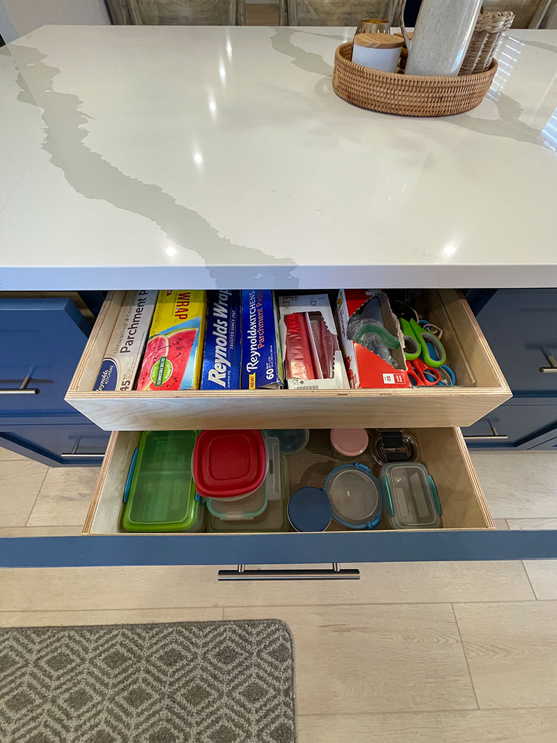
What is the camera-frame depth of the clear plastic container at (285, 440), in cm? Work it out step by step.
Edge pixels: (266, 434), (309, 433)
Real size parallel to the image plane ≈ 9.2 cm
Apparent size = √((309 - 266)² + (434 - 433)²) = 43 px
Focal length ≈ 400 px
Distance = focal length × real size / apparent size = 400 × 9.2 / 43 = 85.6 cm
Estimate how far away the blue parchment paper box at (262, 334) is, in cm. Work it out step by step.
Edge pixels: (261, 290), (263, 388)
Real size parallel to the image plane ≈ 15.8 cm
Apparent size = √((263 - 261)² + (388 - 290)²) = 98 px
Distance = focal length × real size / apparent size = 400 × 15.8 / 98 = 64.5 cm
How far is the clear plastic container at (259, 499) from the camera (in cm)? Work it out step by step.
Edge pixels: (207, 502), (288, 502)
Real size parallel to the image plane ≈ 15.8 cm
Apparent size = 288 - 207 = 81 px
Distance = focal length × real size / apparent size = 400 × 15.8 / 81 = 78.0 cm
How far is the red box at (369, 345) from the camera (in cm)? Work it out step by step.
Edge pixels: (363, 290), (379, 389)
Real size parallel to the image plane ≈ 15.4 cm
Apparent size = √((379 - 363)² + (389 - 290)²) = 100 px
Distance = focal length × real size / apparent size = 400 × 15.4 / 100 = 61.6 cm
